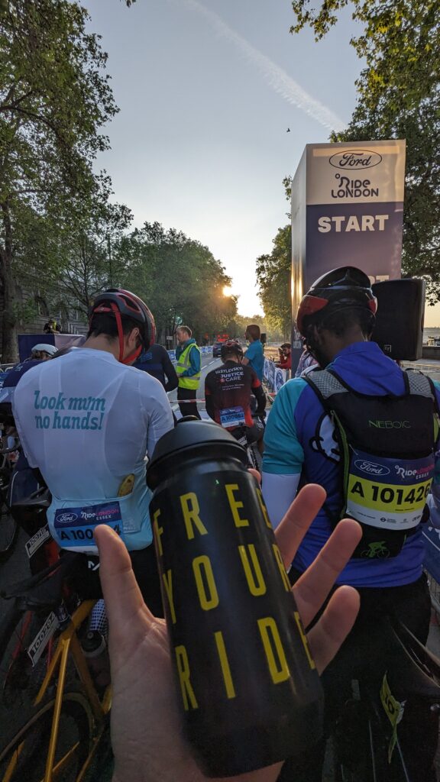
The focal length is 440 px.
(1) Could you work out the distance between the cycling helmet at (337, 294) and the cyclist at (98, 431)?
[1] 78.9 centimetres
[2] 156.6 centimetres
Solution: [1]
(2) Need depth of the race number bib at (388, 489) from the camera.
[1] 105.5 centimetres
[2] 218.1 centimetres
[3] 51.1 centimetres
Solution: [1]
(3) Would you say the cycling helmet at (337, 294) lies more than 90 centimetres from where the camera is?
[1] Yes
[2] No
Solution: [1]
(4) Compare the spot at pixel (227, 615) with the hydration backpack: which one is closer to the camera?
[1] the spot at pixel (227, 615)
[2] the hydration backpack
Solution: [1]
